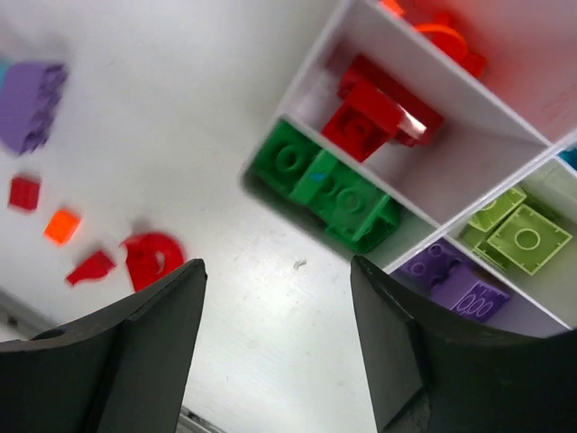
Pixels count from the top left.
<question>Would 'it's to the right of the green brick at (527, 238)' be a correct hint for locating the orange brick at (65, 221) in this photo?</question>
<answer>no</answer>
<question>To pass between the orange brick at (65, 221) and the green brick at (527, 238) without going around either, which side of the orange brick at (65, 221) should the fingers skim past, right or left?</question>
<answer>right</answer>
